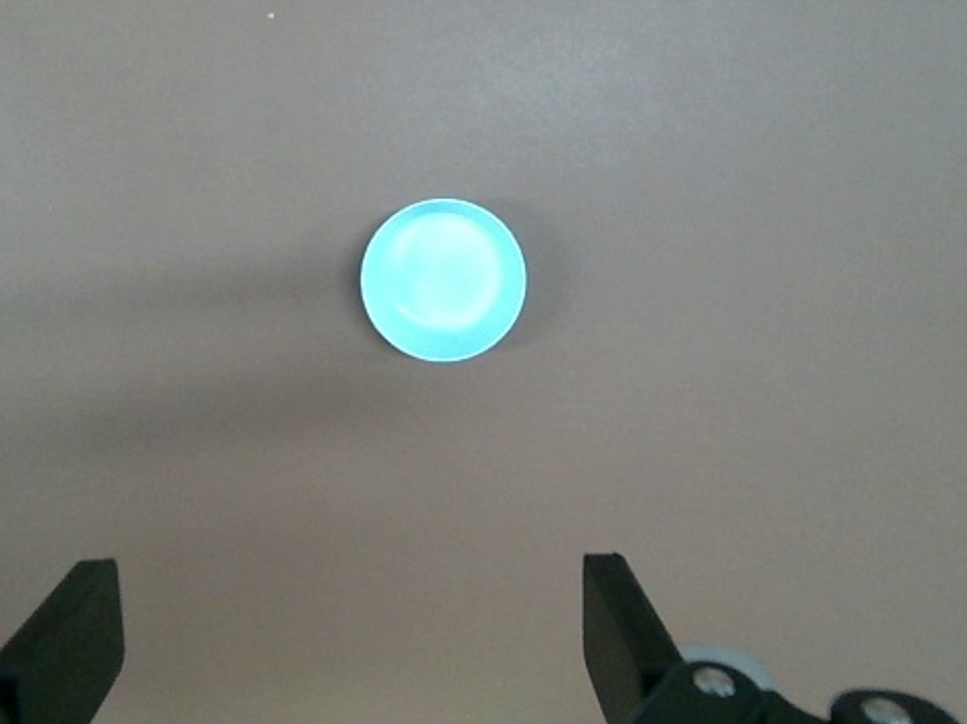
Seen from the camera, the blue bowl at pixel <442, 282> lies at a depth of 61.2 cm.
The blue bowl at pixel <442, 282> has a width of 12.7 cm.
